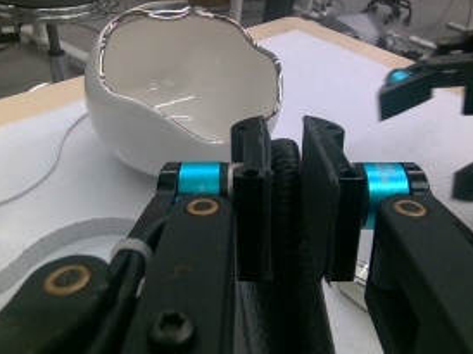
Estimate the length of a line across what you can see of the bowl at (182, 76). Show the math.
True span ≈ 13.4 cm
Edge pixels: (87, 100), (279, 66)
Apparent span = √((279 − 87)² + (100 − 66)²) = 195 px
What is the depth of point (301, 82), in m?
0.458
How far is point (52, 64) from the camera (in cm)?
112.8
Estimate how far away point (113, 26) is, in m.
0.240
